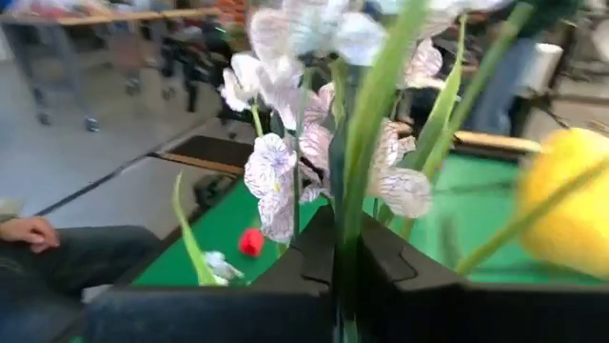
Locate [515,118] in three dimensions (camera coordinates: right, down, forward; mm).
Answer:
(1817, -446, 2616)

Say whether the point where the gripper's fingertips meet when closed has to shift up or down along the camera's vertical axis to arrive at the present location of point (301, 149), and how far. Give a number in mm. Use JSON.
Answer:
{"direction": "up", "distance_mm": 26}

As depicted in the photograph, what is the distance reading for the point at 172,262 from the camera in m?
0.472

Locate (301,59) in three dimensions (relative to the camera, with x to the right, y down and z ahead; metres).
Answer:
(-0.001, -0.036, 0.100)

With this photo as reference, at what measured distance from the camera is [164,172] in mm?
2301

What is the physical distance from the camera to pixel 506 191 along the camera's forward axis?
68.2 centimetres

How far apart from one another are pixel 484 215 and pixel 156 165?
2.349 m

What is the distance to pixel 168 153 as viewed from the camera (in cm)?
256.0

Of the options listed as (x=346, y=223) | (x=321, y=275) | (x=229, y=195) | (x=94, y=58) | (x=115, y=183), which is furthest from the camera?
(x=94, y=58)

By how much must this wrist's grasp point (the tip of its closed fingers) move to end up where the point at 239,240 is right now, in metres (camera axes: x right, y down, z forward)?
(-0.119, 0.099, 0.408)

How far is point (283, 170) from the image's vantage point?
10.9cm

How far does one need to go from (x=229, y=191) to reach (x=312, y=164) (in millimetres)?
560

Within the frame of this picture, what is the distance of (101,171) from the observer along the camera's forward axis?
2.283 m

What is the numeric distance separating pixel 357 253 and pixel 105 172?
2.632m

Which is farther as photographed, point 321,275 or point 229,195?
point 229,195

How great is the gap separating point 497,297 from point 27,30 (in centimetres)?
450.0

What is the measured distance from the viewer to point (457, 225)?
573 millimetres

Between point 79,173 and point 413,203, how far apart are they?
8.953ft

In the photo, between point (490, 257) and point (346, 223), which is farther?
point (490, 257)

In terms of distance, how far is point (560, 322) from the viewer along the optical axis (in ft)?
0.116

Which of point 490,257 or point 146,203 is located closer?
point 490,257

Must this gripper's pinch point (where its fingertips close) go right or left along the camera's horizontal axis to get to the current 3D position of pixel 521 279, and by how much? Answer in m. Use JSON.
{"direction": "right", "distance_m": 0.324}

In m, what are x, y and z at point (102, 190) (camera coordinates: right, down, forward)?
(-1.390, 0.134, 2.107)

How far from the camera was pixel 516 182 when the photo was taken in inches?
28.16

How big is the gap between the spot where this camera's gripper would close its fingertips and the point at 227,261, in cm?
40.6

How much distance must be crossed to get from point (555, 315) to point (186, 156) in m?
2.657

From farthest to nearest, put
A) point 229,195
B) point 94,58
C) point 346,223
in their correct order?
point 94,58 > point 229,195 > point 346,223
